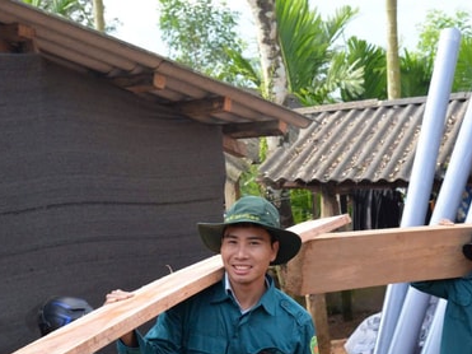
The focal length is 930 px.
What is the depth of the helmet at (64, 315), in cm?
539.5
